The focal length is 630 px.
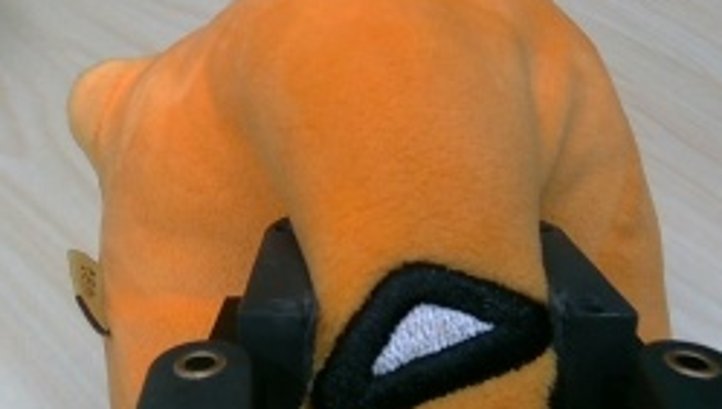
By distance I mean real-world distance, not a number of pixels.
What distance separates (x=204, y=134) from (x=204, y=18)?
266 mm

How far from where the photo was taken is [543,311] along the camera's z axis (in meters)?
0.075

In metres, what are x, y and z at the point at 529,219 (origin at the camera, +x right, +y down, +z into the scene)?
(0.022, 0.002, 0.082)

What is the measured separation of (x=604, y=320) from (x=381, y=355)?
2.6 cm

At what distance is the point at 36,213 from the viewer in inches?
11.08

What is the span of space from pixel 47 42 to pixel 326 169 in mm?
319

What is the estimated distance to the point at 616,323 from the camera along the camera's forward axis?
0.073m

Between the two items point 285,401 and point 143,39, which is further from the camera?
point 143,39

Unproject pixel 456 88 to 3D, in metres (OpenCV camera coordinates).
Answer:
(0.013, -0.015, 0.084)

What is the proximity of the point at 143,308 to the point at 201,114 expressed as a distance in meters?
0.034

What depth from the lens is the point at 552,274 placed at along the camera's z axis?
8.2 centimetres

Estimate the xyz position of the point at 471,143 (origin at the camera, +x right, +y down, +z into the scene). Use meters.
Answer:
(0.014, -0.008, 0.080)

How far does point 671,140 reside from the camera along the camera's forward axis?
0.919 feet

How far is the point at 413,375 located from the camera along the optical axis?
7.1 cm

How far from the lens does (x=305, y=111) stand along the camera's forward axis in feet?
0.275

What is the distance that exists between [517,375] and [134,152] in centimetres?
6.9

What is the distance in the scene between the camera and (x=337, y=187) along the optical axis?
0.260 ft

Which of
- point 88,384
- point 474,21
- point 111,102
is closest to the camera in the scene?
point 474,21

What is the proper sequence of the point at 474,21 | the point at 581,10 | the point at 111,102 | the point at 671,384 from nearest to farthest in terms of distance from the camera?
the point at 671,384
the point at 474,21
the point at 111,102
the point at 581,10

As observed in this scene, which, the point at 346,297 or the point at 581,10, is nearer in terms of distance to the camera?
the point at 346,297

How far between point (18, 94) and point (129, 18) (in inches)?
2.78

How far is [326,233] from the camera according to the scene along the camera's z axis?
78mm
